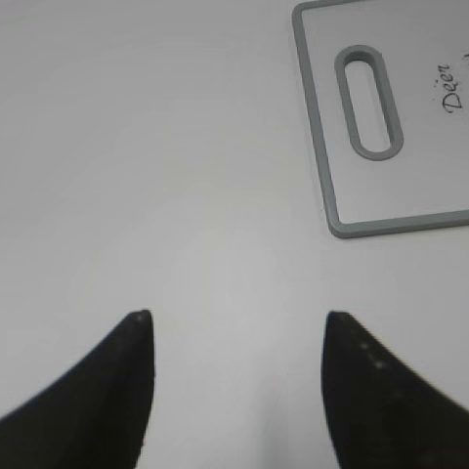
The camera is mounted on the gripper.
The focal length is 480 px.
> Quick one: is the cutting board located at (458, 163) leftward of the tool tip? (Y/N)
N
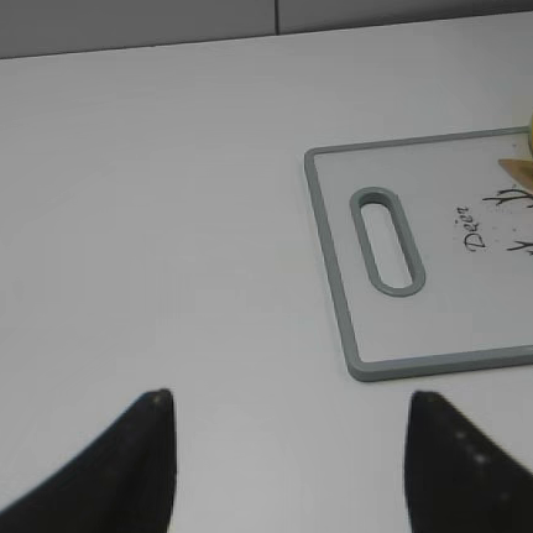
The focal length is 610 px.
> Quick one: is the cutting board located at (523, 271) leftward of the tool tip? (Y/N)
N
